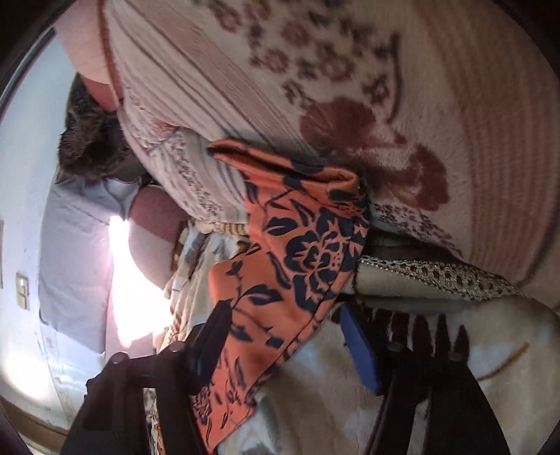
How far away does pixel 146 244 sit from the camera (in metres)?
0.448

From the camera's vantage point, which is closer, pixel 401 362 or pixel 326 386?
pixel 401 362

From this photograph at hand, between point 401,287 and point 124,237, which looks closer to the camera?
point 401,287

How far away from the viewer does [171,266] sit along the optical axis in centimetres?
46.2

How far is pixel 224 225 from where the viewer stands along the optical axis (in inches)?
11.48

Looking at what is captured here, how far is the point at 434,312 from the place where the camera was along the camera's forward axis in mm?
91

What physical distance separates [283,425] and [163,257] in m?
0.452

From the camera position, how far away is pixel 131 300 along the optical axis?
0.452 meters

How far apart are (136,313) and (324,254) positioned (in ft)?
1.818

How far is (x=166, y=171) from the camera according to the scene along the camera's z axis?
0.295m

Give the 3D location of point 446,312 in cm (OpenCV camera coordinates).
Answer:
(8.6, 3.5, 8.6)

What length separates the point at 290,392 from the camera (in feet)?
0.441

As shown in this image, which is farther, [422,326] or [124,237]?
[124,237]

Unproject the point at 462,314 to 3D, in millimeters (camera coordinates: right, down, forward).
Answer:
(92, 35, 79)

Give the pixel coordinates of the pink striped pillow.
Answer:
[350,87]

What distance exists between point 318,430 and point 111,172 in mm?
745

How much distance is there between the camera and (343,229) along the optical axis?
0.123 meters

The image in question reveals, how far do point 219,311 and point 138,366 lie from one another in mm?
55
